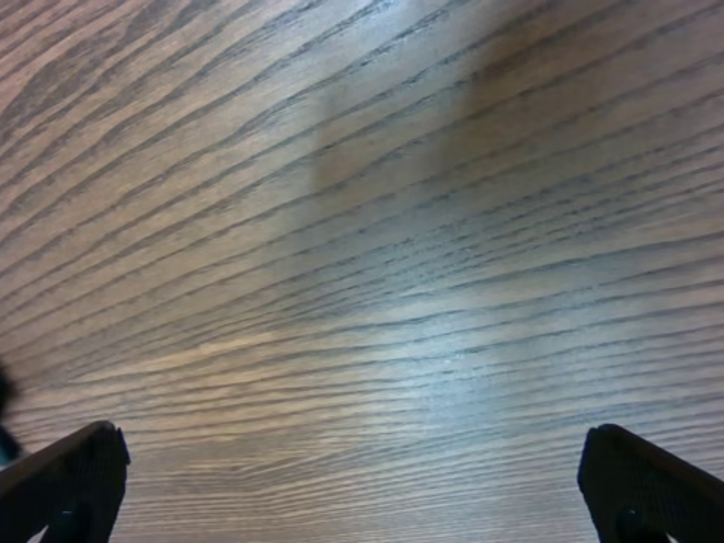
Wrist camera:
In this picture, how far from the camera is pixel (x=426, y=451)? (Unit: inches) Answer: 8.6 inches
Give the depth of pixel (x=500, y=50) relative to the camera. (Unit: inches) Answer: 5.3 inches
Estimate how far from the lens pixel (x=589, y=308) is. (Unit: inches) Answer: 6.7 inches
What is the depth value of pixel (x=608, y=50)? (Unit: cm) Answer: 13.1 centimeters
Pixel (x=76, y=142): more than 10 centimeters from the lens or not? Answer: Yes
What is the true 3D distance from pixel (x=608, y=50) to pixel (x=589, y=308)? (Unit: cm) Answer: 8.3 centimeters
